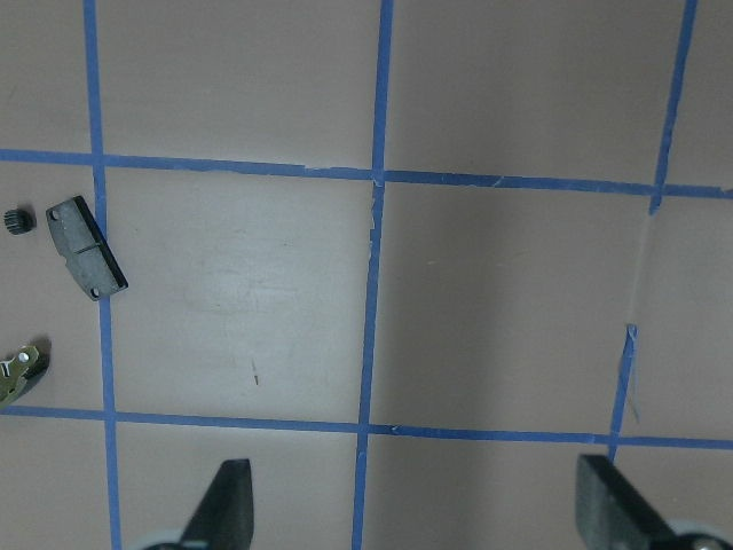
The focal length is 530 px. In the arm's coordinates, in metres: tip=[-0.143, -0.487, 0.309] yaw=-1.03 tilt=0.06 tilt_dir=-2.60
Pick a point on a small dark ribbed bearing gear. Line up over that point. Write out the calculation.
Small dark ribbed bearing gear: at (18, 222)
Spot straight below the gripper: (385, 278)
Gap right in the image ~ -0.314 m
Gap up in the image ~ 0.058 m
Image right, in the arm's axes = (cos(yaw), sin(yaw)) = (cos(-1.03), sin(-1.03)) = (0.515, -0.857)
Image up, in the arm's axes = (-sin(yaw), cos(yaw)) = (0.857, 0.515)
Move = gap right * image right + gap up * image up = -0.314 * (0.515, -0.857) + 0.058 * (0.857, 0.515) = (-0.112, 0.299) m
Goal = tip + move = (-0.143, -0.487) + (-0.112, 0.299) = (-0.255, -0.188) m
Length of the move = sqrt((-0.112)**2 + 0.299**2) = 0.319 m
Already lined up (within 0.02 m)? 0.319 >= 0.02, so no
